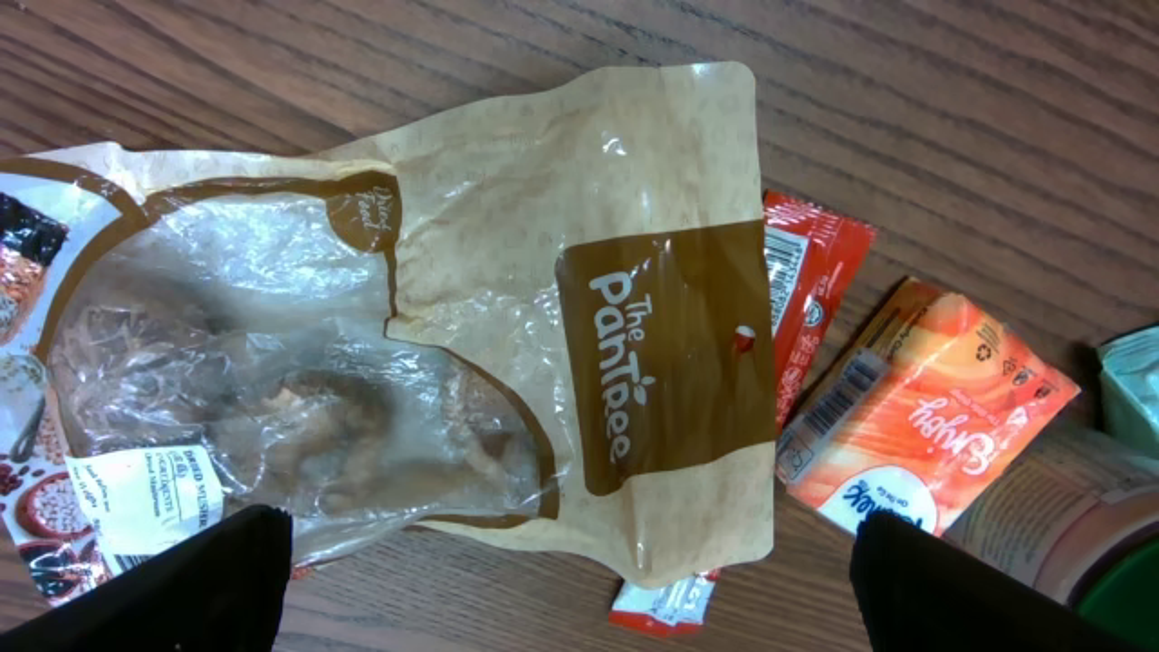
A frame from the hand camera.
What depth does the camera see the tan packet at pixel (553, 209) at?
15.0 centimetres.
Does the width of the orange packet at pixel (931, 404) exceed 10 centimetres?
No.
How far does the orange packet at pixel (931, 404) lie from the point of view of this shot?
16.6 centimetres.
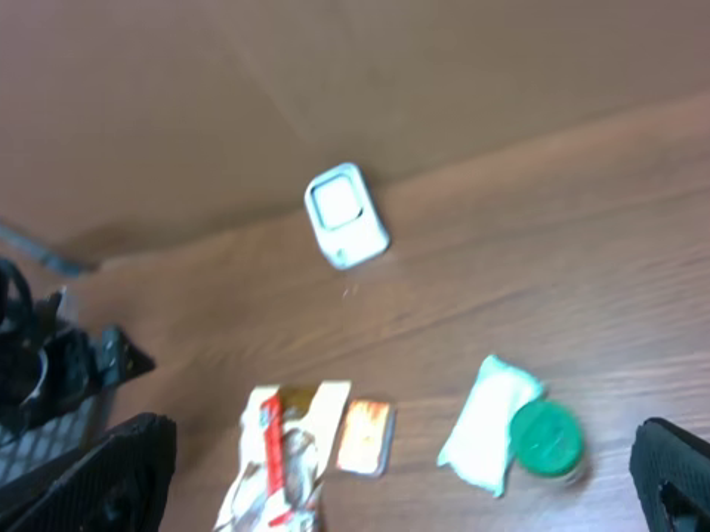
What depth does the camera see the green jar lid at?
42.9 centimetres.
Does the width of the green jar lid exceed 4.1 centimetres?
Yes.
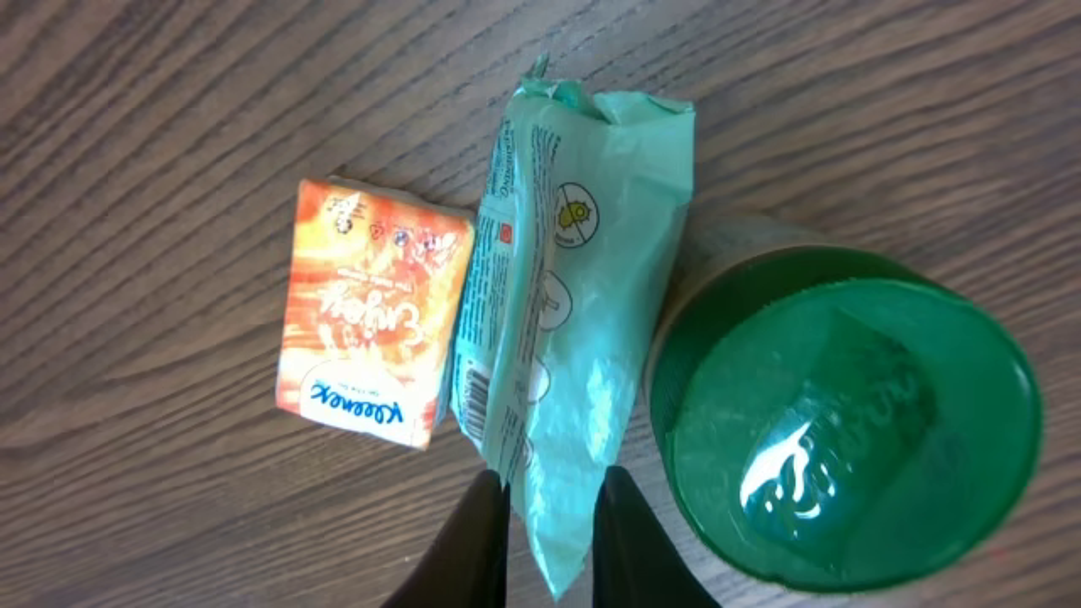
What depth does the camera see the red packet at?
15.6 centimetres.
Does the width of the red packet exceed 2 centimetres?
Yes.
